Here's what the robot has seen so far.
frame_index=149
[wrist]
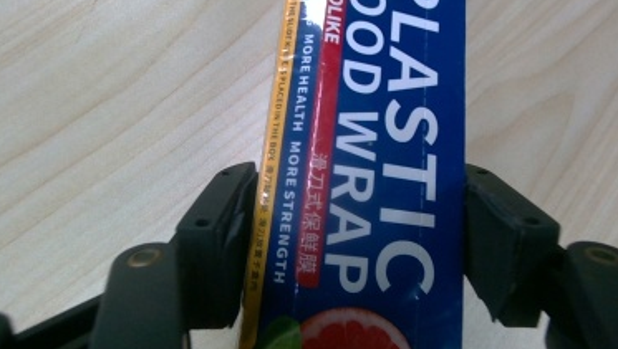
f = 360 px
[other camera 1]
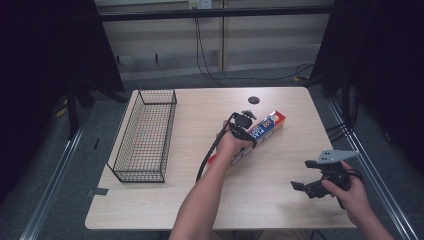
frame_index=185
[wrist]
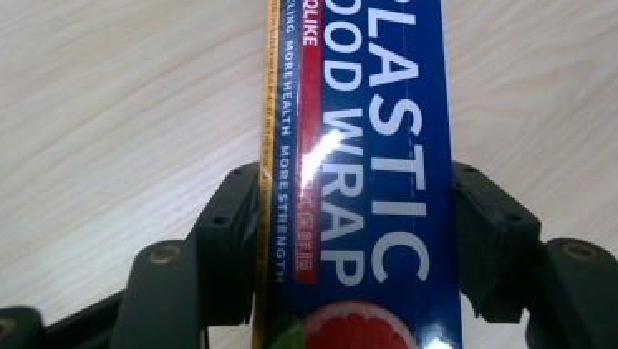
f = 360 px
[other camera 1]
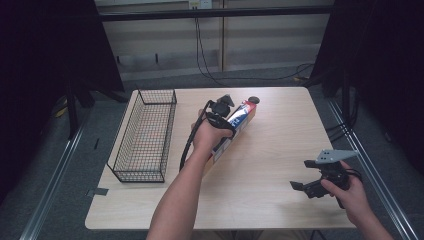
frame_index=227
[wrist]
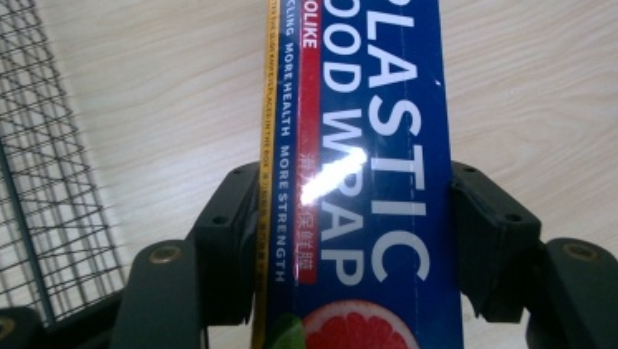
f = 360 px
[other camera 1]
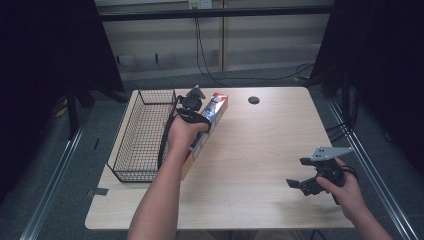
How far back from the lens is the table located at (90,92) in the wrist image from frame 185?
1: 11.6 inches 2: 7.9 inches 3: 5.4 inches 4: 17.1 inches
2: 7.9 inches
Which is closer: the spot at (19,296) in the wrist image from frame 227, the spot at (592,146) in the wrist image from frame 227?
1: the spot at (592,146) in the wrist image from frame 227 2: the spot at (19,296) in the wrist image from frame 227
2: the spot at (19,296) in the wrist image from frame 227
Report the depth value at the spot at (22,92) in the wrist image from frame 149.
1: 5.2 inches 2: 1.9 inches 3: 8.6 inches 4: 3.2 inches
1: 5.2 inches
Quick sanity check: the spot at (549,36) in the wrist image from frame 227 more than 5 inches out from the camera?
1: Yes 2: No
1: Yes
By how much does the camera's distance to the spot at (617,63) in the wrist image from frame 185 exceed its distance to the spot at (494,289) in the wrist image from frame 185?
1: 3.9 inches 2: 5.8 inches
2: 5.8 inches
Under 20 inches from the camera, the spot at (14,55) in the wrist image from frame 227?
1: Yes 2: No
1: Yes
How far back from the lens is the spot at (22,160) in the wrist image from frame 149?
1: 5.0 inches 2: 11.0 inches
1: 5.0 inches
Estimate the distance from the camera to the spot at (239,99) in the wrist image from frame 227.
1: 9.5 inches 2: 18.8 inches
1: 9.5 inches
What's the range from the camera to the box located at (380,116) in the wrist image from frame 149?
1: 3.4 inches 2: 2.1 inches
1: 3.4 inches
